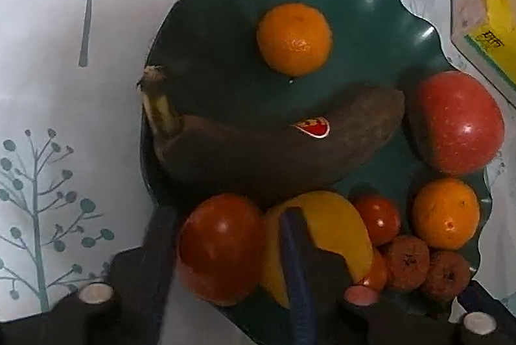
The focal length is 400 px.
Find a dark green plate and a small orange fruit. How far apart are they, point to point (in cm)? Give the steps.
Dark green plate: at (204, 43), depth ≈ 19.4 cm
Small orange fruit: at (294, 35), depth ≈ 19.7 cm
Offset across the image ≈ 4.6 cm
Depth offset = 19.7 − 19.4 = 0.3 cm
Distance = √(offset across the image² + depth offset²) = √(4.6² + 0.3²) = 4.6 cm
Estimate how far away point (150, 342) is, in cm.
6.5
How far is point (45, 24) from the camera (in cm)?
18.4
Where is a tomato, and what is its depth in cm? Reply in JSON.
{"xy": [222, 237], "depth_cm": 13.8}
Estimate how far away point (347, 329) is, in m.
0.07
